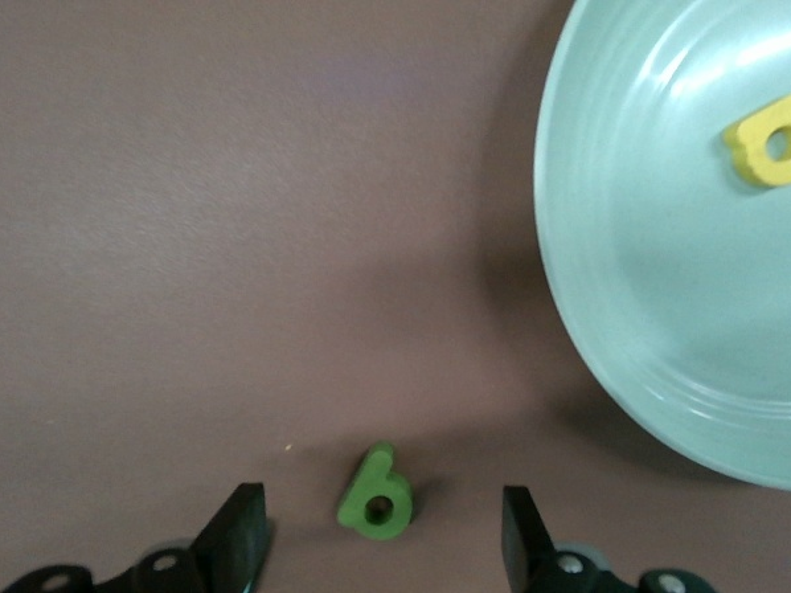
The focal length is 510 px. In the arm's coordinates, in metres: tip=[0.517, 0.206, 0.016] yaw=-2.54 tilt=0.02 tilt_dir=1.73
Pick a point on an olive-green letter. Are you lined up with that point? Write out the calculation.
Olive-green letter: pixel (377, 493)
Where the gripper would land: (390, 483)
Offset right in the image: about -0.005 m
Offset up in the image: about -0.004 m
Image right, in the arm's axes = (cos(yaw), sin(yaw)) = (cos(-2.54), sin(-2.54)) = (-0.824, -0.566)
Image up, in the arm's axes = (-sin(yaw), cos(yaw)) = (0.566, -0.824)
Move = offset right * image right + offset up * image up = -0.005 * (-0.824, -0.566) + (-0.004) * (0.566, -0.824) = (0.002, 0.006) m
Target = tip + move = (0.517, 0.206) + (0.002, 0.006) = (0.519, 0.212) m
Length of the move = sqrt(0.002^2 + 0.006^2) = 0.006 m
Lined up (within 0.02 m)? 0.006 < 0.02, so yes
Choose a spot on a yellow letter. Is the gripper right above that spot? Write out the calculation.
Yellow letter: pixel (773, 136)
Where the gripper would land: (390, 483)
Offset right in the image: about 0.123 m
Offset up in the image: about 0.116 m
Image right, in the arm's axes = (cos(yaw), sin(yaw)) = (cos(-2.54), sin(-2.54)) = (-0.824, -0.566)
Image up, in the arm's axes = (-sin(yaw), cos(yaw)) = (0.566, -0.824)
Move = offset right * image right + offset up * image up = 0.123 * (-0.824, -0.566) + 0.116 * (0.566, -0.824) = (-0.036, -0.165) m
Target = tip + move = (0.517, 0.206) + (-0.036, -0.165) = (0.481, 0.041) m
Length of the move = sqrt((-0.036)^2 + (-0.165)^2) = 0.169 m
Lined up (within 0.02 m)? 0.169 >= 0.02, so no
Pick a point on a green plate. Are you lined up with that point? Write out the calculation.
Green plate: pixel (655, 265)
Where the gripper would land: (390, 483)
Offset right in the image: about 0.089 m
Offset up in the image: about 0.075 m
Image right, in the arm's axes = (cos(yaw), sin(yaw)) = (cos(-2.54), sin(-2.54)) = (-0.824, -0.566)
Image up, in the arm's axes = (-sin(yaw), cos(yaw)) = (0.566, -0.824)
Move = offset right * image right + offset up * image up = 0.089 * (-0.824, -0.566) + 0.075 * (0.566, -0.824) = (-0.031, -0.112) m
Target = tip + move = (0.517, 0.206) + (-0.031, -0.112) = (0.486, 0.094) m
Length of the move = sqrt((-0.031)^2 + (-0.112)^2) = 0.116 m
Lined up (within 0.02 m)? 0.116 >= 0.02, so no
